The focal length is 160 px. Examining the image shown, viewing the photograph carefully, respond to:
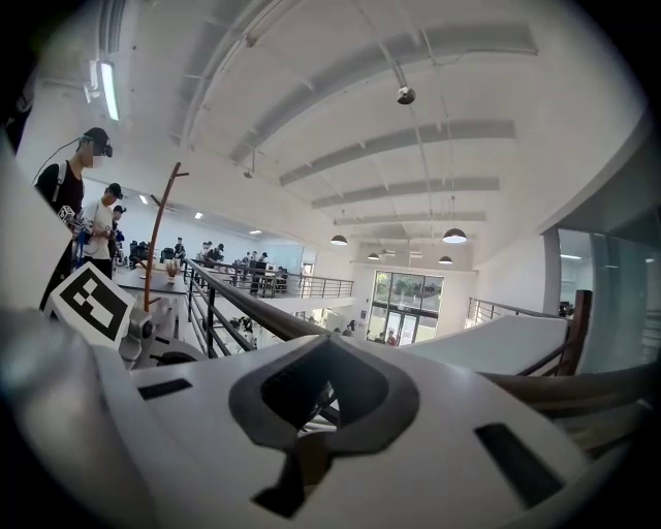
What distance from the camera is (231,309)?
366.5cm

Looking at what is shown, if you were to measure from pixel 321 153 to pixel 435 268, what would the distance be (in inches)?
215.47

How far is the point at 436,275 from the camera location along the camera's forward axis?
5299mm

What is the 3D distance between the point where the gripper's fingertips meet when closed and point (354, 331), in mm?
7300

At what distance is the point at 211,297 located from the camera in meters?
1.02

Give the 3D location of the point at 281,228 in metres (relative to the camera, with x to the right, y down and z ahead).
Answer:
(-1.674, -1.033, 4.877)

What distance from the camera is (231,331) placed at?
2.322ft

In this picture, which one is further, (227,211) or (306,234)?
(306,234)

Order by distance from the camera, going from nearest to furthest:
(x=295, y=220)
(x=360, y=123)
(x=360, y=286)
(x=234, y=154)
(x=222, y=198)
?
(x=360, y=123), (x=234, y=154), (x=222, y=198), (x=295, y=220), (x=360, y=286)

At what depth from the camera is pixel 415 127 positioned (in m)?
1.47

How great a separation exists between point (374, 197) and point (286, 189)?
2780mm

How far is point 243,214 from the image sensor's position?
3866mm

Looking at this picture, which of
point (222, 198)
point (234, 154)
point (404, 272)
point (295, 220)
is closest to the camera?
point (234, 154)

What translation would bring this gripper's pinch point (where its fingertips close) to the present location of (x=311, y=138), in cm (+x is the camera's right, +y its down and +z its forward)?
(-43.3, -256.5, 260.6)

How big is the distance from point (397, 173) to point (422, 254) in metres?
3.64

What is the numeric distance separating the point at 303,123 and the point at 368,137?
1268 millimetres

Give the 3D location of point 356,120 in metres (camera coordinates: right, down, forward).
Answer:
(0.424, -2.464, 2.161)

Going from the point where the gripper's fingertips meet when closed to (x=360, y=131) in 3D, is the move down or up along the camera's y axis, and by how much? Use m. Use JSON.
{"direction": "up", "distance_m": 2.491}

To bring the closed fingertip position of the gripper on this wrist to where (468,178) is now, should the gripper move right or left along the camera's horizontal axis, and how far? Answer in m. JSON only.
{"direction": "right", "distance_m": 3.147}

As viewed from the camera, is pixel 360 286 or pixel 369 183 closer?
pixel 369 183

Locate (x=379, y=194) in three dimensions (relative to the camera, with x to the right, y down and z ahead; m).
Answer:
(1.335, -1.873, 4.131)

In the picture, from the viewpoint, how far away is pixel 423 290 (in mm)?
5488

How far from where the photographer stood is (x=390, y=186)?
3.93 metres

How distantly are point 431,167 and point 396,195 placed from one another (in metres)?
1.22

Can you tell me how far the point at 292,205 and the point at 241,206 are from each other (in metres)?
1.75

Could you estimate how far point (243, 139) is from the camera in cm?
255.4
